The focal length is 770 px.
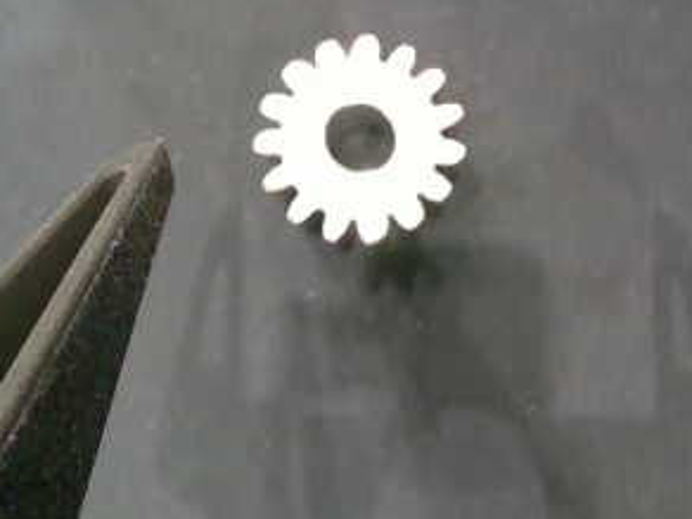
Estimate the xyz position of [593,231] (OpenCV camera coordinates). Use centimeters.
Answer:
(5.8, -0.7, 17.5)

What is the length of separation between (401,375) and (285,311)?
0.099 ft

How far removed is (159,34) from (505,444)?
12.4cm

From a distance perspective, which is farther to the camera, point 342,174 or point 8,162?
point 8,162

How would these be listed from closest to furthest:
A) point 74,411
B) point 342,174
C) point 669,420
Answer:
point 74,411, point 342,174, point 669,420

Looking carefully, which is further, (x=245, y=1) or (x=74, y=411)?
(x=245, y=1)

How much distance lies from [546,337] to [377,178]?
0.187 ft

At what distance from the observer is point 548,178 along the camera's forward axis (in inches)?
6.93

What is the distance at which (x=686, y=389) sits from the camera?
17.4cm

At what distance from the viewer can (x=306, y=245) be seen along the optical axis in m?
0.178

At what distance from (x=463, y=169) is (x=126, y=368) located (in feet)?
0.292

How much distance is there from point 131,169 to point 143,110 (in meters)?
0.072

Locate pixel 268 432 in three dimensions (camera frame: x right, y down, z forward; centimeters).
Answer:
(-1.7, 3.8, 17.8)

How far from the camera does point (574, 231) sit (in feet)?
0.576

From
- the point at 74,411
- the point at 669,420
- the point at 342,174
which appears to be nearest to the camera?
the point at 74,411

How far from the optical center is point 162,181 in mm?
121

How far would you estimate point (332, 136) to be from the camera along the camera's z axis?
0.517 feet

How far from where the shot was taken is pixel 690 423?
0.174m

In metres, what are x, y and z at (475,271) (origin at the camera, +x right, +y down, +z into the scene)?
(0.030, 0.003, 0.176)

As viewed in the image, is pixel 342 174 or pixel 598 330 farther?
pixel 598 330

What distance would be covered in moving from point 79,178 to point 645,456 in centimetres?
14.4

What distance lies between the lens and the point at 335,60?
154 millimetres

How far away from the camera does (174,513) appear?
17.9 centimetres
